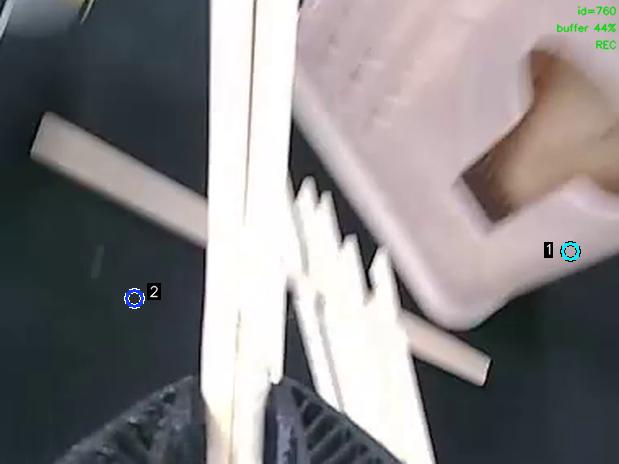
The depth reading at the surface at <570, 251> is 238 millimeters.
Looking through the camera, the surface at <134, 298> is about 267 millimeters away.
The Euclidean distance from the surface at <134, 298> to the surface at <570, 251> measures 150 millimeters.
